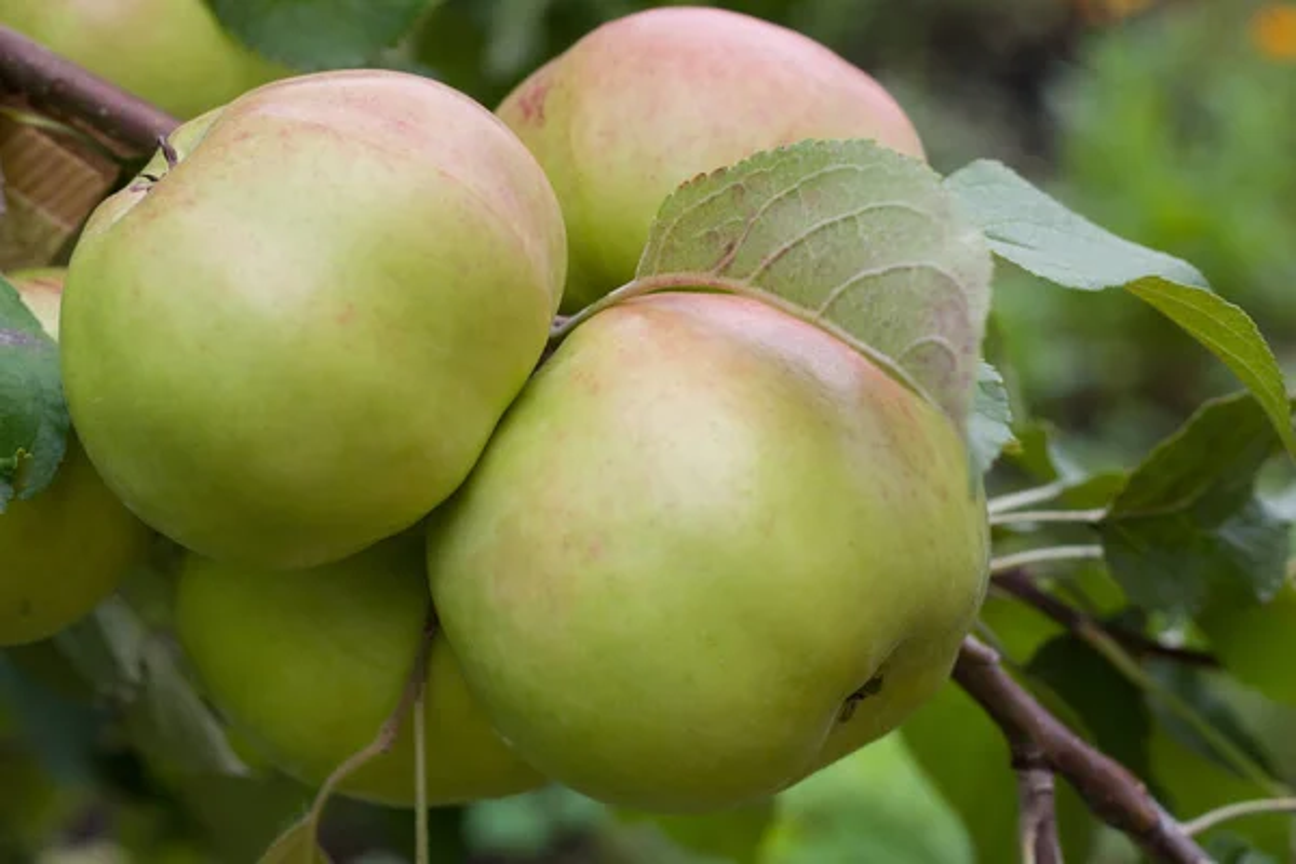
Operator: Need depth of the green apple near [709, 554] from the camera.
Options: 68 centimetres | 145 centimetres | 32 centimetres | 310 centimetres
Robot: 32 centimetres
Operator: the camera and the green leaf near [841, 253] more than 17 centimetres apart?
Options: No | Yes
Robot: Yes
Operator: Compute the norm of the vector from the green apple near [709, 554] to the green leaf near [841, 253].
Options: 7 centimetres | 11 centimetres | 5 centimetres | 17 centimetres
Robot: 5 centimetres
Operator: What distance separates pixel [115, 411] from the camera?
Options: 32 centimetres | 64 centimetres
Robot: 32 centimetres
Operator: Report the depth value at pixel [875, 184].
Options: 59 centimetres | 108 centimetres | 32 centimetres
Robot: 32 centimetres
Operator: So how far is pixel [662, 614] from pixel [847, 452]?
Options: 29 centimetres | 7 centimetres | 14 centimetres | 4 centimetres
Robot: 4 centimetres
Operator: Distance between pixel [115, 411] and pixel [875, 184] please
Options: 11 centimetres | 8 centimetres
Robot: 11 centimetres
